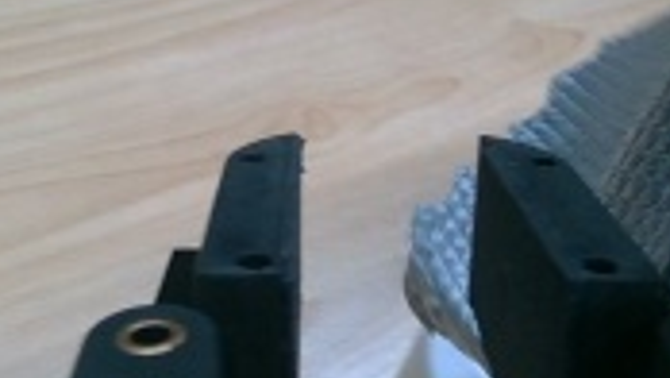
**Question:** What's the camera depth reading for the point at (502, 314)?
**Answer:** 3.7 in.

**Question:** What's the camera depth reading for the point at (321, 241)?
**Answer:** 9.3 in.

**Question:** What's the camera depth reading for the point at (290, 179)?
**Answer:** 3.7 in.

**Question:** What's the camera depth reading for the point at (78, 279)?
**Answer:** 8.4 in.

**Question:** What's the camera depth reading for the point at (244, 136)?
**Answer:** 10.1 in.

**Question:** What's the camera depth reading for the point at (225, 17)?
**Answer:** 11.6 in.

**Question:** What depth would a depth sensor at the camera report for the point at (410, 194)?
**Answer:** 10.0 in.

